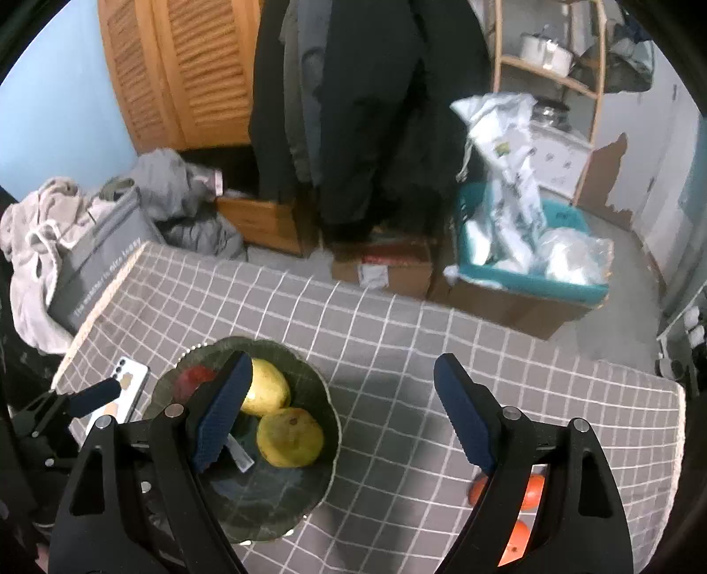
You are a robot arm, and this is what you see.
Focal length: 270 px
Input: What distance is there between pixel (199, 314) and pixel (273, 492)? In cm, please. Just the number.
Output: 28.5
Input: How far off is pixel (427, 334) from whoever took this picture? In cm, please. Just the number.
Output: 31.5
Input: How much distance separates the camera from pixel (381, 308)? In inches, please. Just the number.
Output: 13.6
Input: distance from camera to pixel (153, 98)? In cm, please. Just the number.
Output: 57.2
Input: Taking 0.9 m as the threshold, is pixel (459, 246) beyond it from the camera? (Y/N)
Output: N
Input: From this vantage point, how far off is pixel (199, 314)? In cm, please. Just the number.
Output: 38.7
